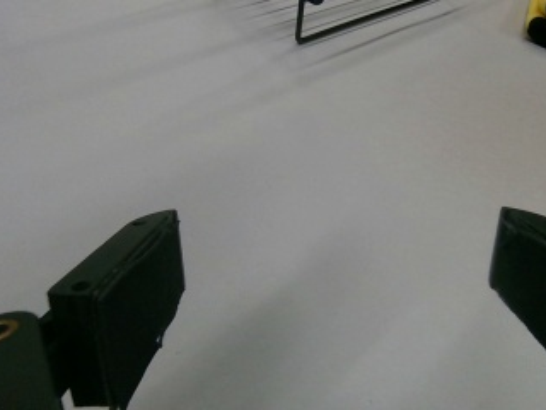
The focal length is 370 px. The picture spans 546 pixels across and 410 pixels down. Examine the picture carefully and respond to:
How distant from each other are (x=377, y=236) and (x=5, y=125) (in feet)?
0.67

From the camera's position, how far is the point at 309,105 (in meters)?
0.24

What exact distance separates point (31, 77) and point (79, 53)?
34mm

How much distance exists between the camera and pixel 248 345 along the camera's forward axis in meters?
0.14

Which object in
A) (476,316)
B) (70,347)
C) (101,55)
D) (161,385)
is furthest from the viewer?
(101,55)

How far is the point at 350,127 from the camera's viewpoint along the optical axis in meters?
0.23

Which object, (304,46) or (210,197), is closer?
(210,197)

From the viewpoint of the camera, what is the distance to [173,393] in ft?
0.44

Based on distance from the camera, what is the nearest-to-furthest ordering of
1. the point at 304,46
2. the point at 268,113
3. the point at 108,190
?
the point at 108,190 < the point at 268,113 < the point at 304,46

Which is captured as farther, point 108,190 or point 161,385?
point 108,190

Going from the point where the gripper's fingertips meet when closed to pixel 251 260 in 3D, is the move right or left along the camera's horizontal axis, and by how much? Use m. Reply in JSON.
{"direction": "left", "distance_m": 0.026}

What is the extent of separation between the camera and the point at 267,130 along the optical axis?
0.22 meters

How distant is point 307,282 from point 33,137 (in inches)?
6.43

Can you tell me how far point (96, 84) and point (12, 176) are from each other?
7.8cm

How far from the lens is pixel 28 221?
172mm

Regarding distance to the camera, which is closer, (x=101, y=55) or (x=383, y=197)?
(x=383, y=197)

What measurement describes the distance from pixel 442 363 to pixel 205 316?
0.318 feet

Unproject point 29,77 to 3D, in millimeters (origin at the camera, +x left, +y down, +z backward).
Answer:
(147, -77, -233)

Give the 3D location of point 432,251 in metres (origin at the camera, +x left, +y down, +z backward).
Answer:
(-0.078, 0.023, -0.175)

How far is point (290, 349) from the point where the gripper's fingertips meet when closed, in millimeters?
59

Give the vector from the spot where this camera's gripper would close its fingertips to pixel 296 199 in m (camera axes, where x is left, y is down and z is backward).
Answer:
(0.005, -0.011, -0.077)

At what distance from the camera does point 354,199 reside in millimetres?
192

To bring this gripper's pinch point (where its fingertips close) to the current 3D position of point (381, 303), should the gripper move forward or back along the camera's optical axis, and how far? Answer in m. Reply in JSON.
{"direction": "forward", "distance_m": 0.045}

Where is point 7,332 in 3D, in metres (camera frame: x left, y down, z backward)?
(0.043, 0.021, -0.062)

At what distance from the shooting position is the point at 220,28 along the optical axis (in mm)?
284

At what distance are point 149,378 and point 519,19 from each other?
0.42 m

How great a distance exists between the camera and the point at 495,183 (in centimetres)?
20.5
